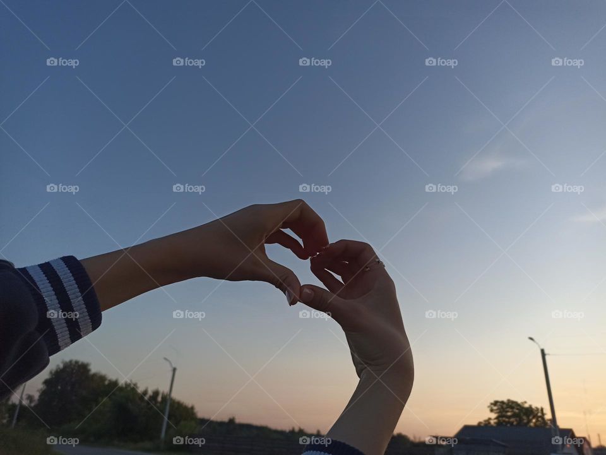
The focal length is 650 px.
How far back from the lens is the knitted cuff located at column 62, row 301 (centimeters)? 72.5 cm
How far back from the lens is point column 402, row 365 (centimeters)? 88.5 cm
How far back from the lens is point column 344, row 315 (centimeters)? 90.0 cm
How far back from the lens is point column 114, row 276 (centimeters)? 79.0 cm
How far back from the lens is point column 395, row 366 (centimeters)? 88.0 cm
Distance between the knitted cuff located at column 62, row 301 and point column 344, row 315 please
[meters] 0.375 m
